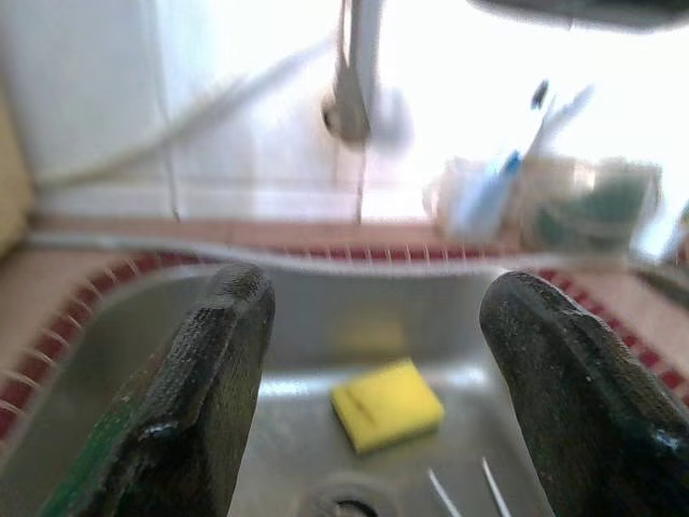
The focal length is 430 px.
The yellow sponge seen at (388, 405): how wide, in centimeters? 10.0cm.
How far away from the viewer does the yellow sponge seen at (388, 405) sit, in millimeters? 419mm.
